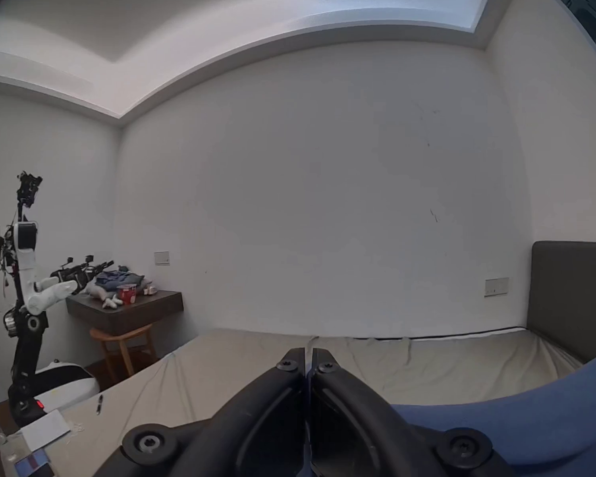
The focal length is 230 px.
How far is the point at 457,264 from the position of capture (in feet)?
3.189

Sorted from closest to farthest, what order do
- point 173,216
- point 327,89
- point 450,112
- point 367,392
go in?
1. point 367,392
2. point 450,112
3. point 327,89
4. point 173,216

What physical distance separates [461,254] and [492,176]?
0.487 m

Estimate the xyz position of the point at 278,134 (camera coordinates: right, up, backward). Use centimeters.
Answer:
(-12.1, 62.6, -127.1)

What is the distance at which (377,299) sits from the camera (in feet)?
3.591

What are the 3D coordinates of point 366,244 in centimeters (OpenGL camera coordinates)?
(34.8, -2.6, -111.9)

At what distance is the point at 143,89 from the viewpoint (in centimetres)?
159.8

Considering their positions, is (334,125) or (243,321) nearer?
(334,125)

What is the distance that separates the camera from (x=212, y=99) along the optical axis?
4.713 ft

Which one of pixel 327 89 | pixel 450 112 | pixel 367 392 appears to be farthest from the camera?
pixel 327 89

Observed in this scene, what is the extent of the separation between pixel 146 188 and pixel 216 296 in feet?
3.668

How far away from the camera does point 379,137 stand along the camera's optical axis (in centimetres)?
109.7

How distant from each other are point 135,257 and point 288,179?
4.893 ft

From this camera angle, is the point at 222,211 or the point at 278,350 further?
the point at 222,211

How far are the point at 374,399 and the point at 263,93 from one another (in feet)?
5.378

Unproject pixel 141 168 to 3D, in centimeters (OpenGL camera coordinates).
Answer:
(-139.4, 63.6, -165.0)

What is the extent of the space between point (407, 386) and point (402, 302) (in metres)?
0.487

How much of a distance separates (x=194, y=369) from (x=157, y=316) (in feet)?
1.935

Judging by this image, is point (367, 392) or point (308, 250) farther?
point (308, 250)

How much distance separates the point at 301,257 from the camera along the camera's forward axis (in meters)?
1.218

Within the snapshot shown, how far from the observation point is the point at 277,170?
4.156 feet

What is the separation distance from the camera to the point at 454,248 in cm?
97.8

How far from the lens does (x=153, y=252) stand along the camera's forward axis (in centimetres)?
157.0
